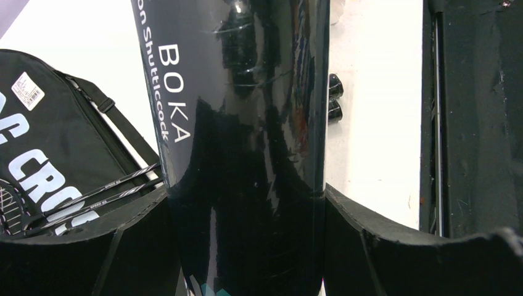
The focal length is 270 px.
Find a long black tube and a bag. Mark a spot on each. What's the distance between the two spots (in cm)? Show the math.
Long black tube: pixel (235, 52), depth ≈ 7.5 cm
Bag: pixel (66, 155), depth ≈ 35.8 cm
Offset across the image ≈ 25.8 cm
Depth offset = 35.8 - 7.5 = 28.3 cm
Straight-line distance = sqrt(offset across the image^2 + depth offset^2) = sqrt(25.8^2 + 28.3^2) = 38.3 cm
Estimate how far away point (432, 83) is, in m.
0.34
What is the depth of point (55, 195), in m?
0.34
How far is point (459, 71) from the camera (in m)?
0.34
